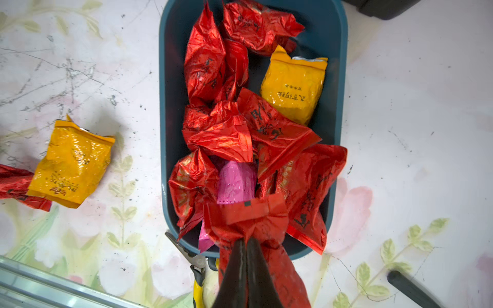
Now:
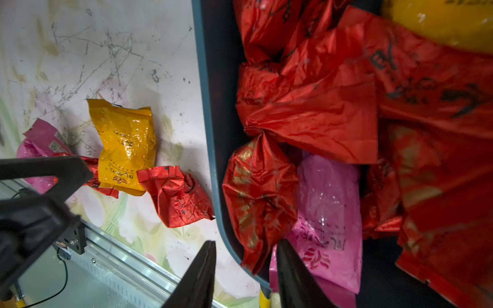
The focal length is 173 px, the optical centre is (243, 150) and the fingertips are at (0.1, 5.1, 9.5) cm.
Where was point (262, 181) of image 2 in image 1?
[196, 179]
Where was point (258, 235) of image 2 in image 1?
[190, 205]
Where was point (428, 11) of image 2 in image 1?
[273, 96]
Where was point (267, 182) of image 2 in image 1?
[199, 180]
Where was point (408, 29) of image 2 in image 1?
[268, 102]
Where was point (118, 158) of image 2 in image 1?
[66, 171]
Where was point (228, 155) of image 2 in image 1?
[174, 162]
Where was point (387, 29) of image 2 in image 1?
[259, 100]
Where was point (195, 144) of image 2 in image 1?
[145, 158]
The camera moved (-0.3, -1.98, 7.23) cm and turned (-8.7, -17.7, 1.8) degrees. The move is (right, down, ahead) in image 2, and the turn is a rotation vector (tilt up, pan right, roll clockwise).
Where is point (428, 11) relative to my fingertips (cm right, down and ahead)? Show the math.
Match in image 1: (273, 96)
Lens distortion: small
Without the rotation = (273, 96) rotated by (8.7, 17.7, -1.8) degrees = (335, 55)
Shift in x = 335 - 428 = -93 px
Pixels from centre = 335 - 243 = 92 px
Depth = (focal length * move right - pixels from centre * move ahead) / shift = (173 * (-0.3) - 92 * 7.23) / (-93) = (-51.9 - 665.16) / (-93) = -717.06 / (-93) = 7.7 cm
Right of the camera ~ 8.3 cm
Down from the camera ~ -5.8 cm
Offset = (right, down, depth) - fingertips = (8.3, -5.8, 7.7) - (0.1, 5.1, 9.5) = (8.2, -10.9, -1.8) cm
Would closing now pinch that exact spot? no
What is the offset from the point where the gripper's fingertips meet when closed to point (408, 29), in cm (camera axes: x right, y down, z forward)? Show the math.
Match in image 1: (268, 102)
Lens distortion: small
Without the rotation = (268, 102) rotated by (8.7, 17.7, -1.8) degrees = (328, 63)
Shift in x = 328 - 408 = -80 px
Pixels from centre = 328 - 243 = 85 px
Depth = (focal length * move right - pixels from centre * move ahead) / shift = (173 * (-0.3) - 85 * 7.23) / (-80) = (-51.9 - 614.55) / (-80) = -666.45 / (-80) = 8.3 cm
Right of the camera ~ 8.0 cm
Down from the camera ~ -5.5 cm
Offset = (right, down, depth) - fingertips = (8.0, -5.5, 8.3) - (0.1, 5.1, 9.5) = (7.9, -10.6, -1.2) cm
Would closing now pinch that exact spot? no
